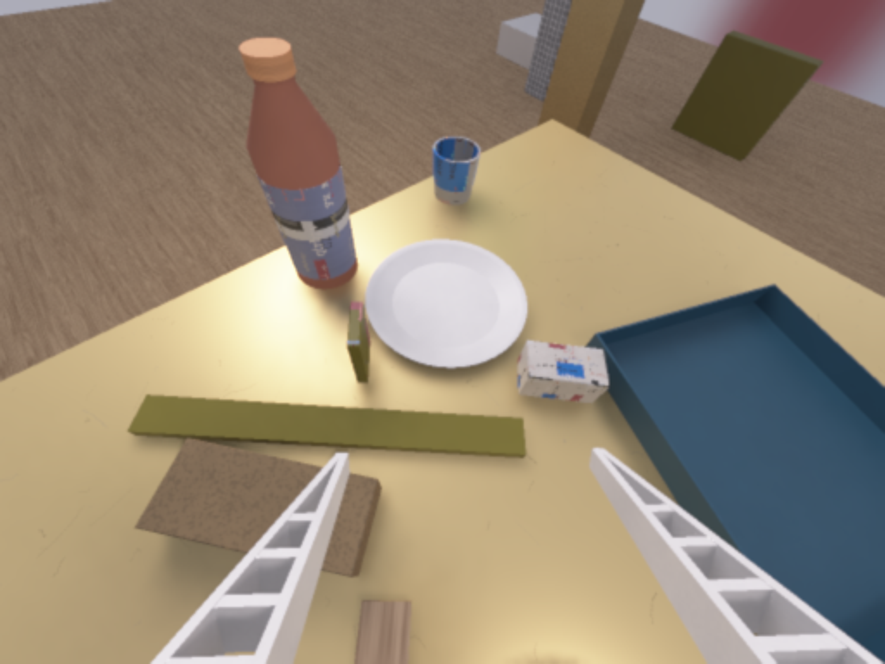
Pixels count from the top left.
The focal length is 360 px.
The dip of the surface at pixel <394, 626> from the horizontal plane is 0°.
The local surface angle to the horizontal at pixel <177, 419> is 0°.
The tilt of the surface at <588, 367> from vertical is 90°.
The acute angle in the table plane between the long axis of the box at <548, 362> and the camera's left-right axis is 6°.
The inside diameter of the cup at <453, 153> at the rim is 5 cm.
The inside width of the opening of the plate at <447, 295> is 15 cm.
